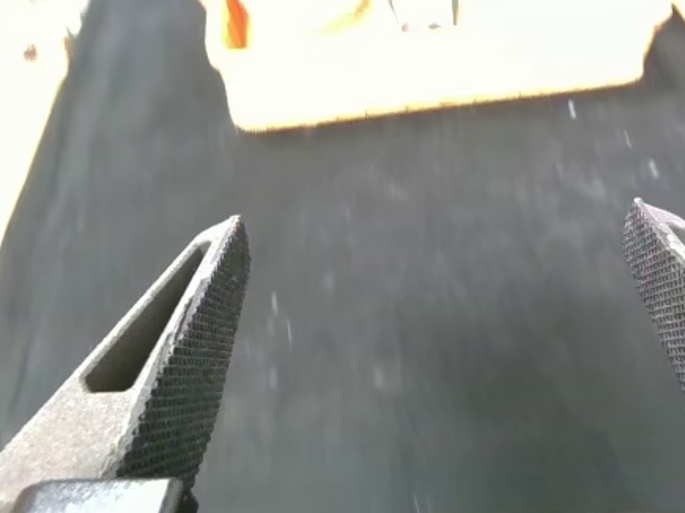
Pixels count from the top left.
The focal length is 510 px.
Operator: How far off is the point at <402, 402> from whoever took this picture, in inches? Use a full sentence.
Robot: Along the camera's viewing axis, the point at <402, 402> is 12.2 in out.
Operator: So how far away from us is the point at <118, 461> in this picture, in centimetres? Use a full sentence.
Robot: The point at <118, 461> sits 6.6 cm from the camera.
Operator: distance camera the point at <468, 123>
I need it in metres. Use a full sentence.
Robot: The point at <468, 123> appears at a camera distance of 0.442 m.
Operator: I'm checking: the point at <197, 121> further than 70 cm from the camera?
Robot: No
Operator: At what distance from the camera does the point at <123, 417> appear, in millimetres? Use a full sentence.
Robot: The point at <123, 417> has a depth from the camera of 71 mm.
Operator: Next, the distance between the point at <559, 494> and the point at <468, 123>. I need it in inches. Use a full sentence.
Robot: From the point at <559, 494> to the point at <468, 123> it is 12.0 in.
